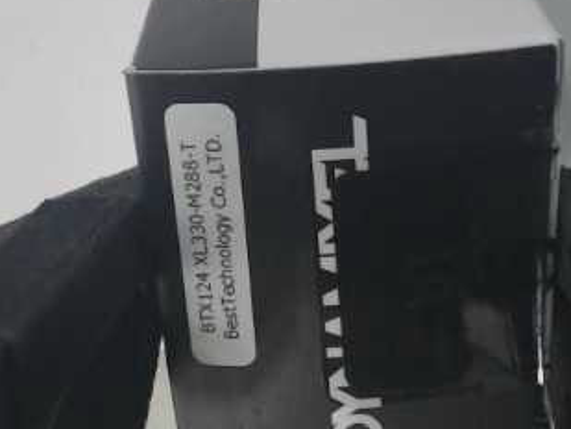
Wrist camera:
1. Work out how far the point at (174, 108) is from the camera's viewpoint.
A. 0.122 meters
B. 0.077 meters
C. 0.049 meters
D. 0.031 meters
A
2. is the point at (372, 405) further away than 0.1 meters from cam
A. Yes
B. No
A
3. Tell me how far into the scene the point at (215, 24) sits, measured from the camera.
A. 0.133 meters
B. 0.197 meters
A
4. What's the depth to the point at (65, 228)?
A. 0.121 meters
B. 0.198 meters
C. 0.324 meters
A
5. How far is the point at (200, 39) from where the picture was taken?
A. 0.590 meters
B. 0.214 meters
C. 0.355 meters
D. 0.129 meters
D
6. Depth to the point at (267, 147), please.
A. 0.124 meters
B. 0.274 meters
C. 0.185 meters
A
